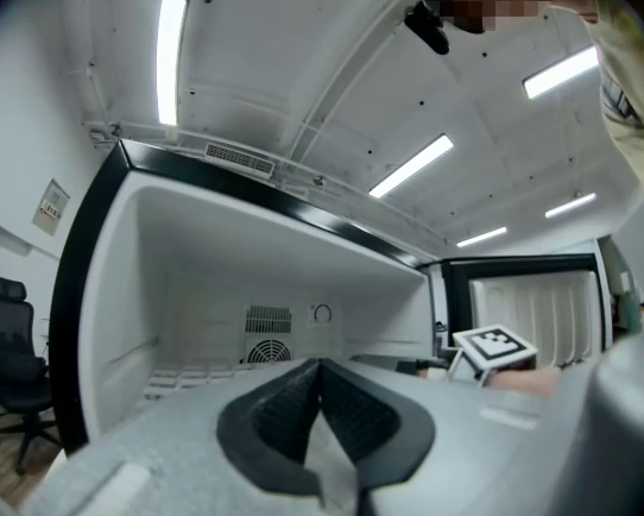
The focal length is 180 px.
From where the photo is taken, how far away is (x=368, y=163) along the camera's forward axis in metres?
2.833

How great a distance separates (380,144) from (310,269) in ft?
9.816

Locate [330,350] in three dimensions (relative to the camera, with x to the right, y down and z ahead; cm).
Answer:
(2.2, 20.3, 36.6)

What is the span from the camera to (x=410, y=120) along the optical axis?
2.035 m

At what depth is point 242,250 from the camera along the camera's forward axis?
0.550 feet

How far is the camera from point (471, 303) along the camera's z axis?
0.760 feet

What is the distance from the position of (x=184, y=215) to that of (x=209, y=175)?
0.112 ft

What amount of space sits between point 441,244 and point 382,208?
2641mm

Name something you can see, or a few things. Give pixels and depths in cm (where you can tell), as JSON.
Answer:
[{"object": "fridge", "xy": [138, 316]}, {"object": "fan grille", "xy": [270, 351], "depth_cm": 28.2}]

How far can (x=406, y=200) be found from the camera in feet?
11.826

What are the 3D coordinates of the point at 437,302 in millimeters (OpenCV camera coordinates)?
(192, 70, 264)

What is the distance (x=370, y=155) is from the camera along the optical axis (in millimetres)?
2671

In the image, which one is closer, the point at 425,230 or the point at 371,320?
the point at 371,320

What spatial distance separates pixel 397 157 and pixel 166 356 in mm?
3373

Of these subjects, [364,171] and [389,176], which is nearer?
[389,176]

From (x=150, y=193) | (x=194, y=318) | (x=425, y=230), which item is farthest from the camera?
(x=425, y=230)

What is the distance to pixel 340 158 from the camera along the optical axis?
276.4cm

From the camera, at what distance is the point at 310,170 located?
2.293 meters
